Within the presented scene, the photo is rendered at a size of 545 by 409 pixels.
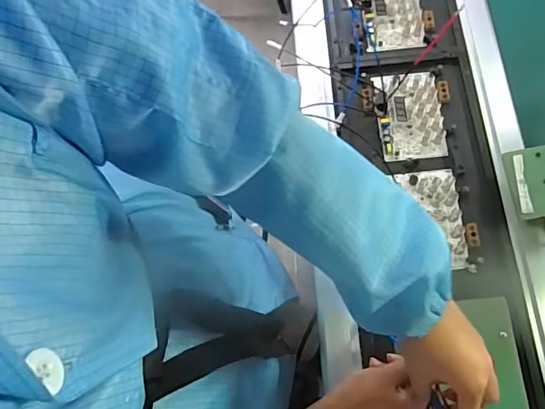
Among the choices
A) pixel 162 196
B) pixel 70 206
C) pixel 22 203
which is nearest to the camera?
pixel 22 203

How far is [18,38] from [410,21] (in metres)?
0.633

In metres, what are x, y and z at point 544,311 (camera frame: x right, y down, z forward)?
(0.328, 0.130, 0.532)

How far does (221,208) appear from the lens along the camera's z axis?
21.43 inches

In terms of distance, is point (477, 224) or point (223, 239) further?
point (477, 224)

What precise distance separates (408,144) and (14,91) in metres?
0.524

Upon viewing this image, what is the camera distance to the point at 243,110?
11.31 inches

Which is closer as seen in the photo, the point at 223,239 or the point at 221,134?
the point at 221,134

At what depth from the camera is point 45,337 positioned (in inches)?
8.22

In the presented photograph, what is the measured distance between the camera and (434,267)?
0.348m

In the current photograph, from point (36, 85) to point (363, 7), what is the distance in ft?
2.031

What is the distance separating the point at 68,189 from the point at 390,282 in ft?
0.703

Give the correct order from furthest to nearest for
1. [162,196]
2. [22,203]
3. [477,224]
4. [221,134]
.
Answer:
[477,224] → [162,196] → [221,134] → [22,203]

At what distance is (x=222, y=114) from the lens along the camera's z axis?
283mm

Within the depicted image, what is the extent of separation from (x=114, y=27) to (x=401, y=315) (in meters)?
0.269

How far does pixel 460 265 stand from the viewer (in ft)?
1.898

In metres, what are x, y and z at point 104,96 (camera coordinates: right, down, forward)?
(-0.077, -0.050, 0.232)

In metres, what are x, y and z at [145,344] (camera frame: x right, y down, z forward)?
(-0.070, 0.079, 0.280)

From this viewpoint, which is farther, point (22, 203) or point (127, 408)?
point (127, 408)

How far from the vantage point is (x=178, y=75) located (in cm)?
24.2

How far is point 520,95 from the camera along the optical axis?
77.2 centimetres

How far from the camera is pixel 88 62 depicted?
0.219 metres

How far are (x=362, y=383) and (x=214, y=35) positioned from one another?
347mm
